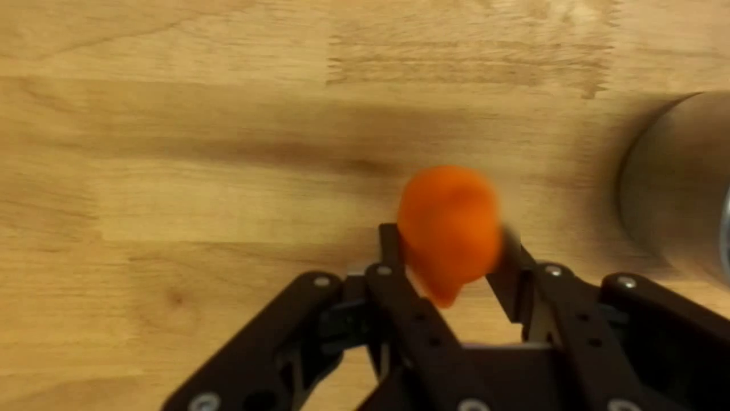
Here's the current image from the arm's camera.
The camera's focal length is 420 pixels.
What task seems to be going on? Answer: The gripper seems to be picking up or moving an orange object, possibly to put it in the nearby container.
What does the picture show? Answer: A black robotic gripper holds a blurry, rounded orange object above a light wooden surface, with a metallic-looking cylindrical container at the right edge.
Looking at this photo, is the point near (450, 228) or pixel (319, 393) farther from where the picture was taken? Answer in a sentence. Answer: Pixel (319, 393) is further away.
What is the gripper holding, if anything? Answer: It appears to be holding a rounded orange object with a pointed end.
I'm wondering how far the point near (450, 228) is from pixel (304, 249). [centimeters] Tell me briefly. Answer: approx 8.9 cm
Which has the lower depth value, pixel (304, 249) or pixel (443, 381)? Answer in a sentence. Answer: I'd say pixel (443, 381).
